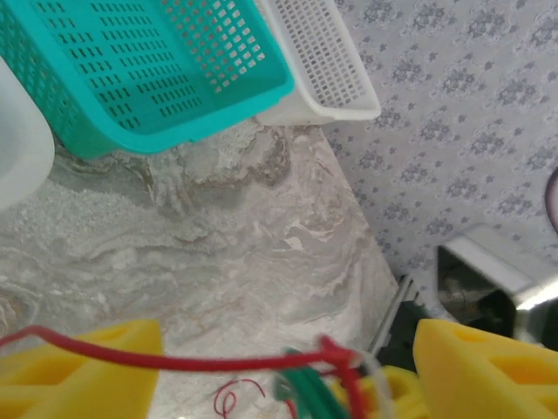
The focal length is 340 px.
(1) Would the gripper still be short of the teal basket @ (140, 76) after advancing 60 centimeters in the direction it points?
Solution: no
(2) quick check: the teal basket left or right of the tool tip
Tell me briefly.
Solution: The teal basket is positioned to the gripper's left.
(3) Tell me whether the hand should shift up or down, as the wrist camera sees it, to point at the teal basket. Use a full sentence.
Solution: Aiming the end effector at the teal basket requires, in the camera image, a move up.
